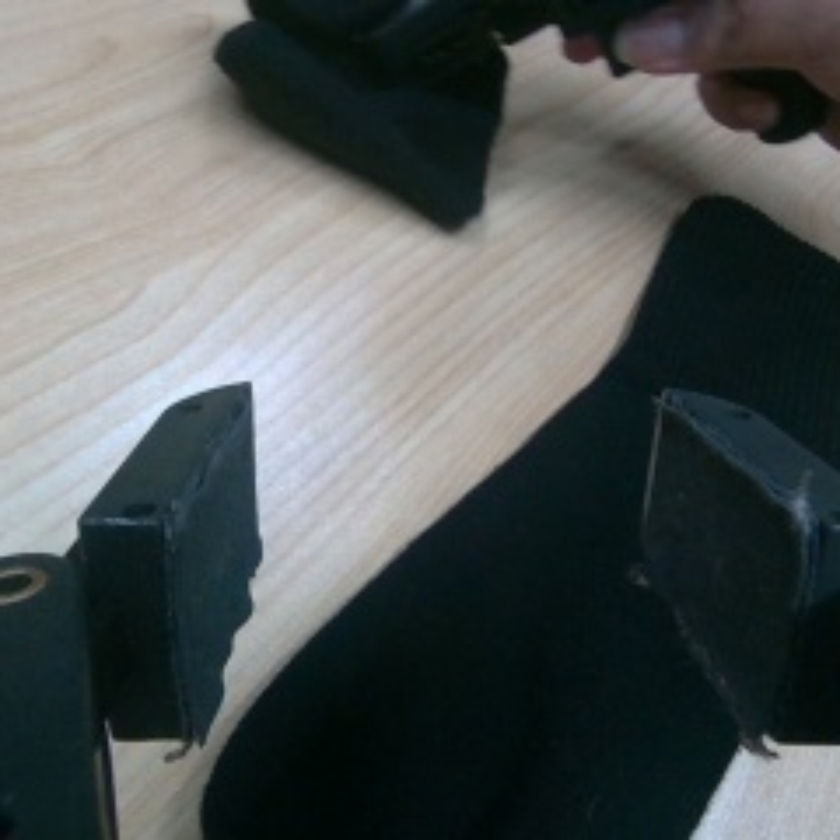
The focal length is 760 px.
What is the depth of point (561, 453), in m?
0.192
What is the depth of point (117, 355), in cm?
17.9
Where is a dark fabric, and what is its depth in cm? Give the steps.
Location: (491, 708)
Endpoints: (469, 497), (732, 728)
Span in pixels = sqrt((732 - 469)^2 + (728 - 497)^2) = 350 px
Physical span ≈ 7.3 cm
Distance from the camera = focal length * physical span / span in pixels = 760 * 7.3 / 350 = 15.9 cm
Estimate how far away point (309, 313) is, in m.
0.202
